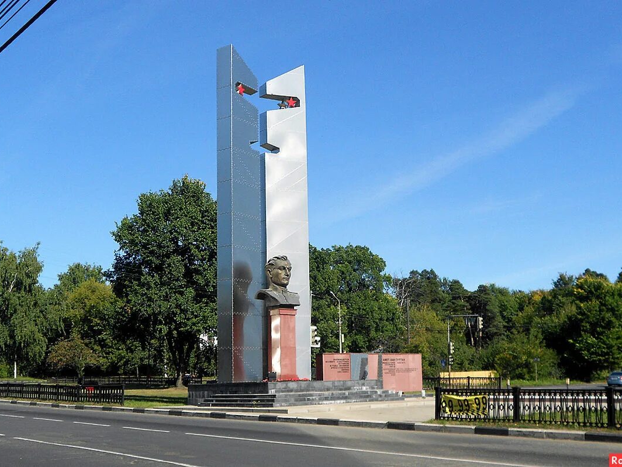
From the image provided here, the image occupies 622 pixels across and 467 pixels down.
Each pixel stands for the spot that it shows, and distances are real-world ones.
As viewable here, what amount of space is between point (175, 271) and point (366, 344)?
2837cm

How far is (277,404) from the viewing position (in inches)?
1063

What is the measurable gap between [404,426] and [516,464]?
7822 millimetres

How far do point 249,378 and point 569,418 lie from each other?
53.8 feet

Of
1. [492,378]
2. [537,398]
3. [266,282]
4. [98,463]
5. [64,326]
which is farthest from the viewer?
[64,326]

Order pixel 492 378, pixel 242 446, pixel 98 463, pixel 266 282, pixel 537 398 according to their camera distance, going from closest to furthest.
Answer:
pixel 98 463, pixel 242 446, pixel 537 398, pixel 266 282, pixel 492 378

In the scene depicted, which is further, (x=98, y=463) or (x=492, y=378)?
(x=492, y=378)

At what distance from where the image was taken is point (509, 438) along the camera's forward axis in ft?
53.4

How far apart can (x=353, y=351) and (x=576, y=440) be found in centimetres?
5514

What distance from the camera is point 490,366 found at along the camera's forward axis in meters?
64.5

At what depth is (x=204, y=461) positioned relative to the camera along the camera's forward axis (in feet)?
40.4

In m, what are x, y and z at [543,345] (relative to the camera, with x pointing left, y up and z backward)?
(-24.21, -11.64, -68.08)

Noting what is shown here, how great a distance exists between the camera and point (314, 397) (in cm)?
2911

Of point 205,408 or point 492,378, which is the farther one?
point 492,378

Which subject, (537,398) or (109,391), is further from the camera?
(109,391)

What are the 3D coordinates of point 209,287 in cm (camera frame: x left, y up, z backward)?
(754, -398, -4878)

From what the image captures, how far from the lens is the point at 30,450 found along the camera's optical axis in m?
14.4

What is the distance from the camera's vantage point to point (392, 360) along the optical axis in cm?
3810

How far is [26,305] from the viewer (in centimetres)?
6234

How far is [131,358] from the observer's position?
58852 mm

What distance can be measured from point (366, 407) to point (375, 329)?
42870 millimetres

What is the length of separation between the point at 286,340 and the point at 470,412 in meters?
13.3

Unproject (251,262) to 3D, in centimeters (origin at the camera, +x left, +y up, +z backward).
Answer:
(290, -140, -3176)
